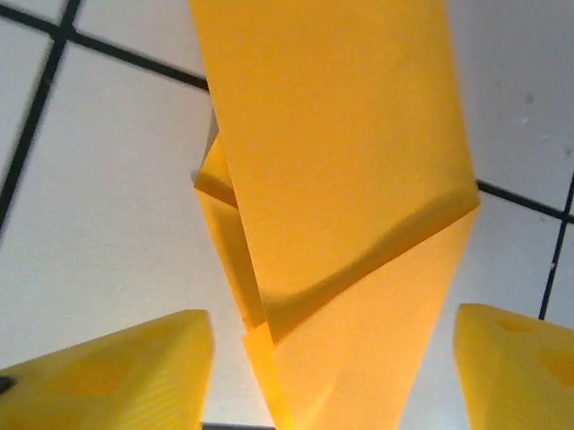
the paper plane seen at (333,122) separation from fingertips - 64 millimeters
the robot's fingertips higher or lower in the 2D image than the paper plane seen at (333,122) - lower
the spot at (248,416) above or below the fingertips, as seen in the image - below
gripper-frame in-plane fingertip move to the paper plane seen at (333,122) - right by 1 millimeter / up by 26 millimeters
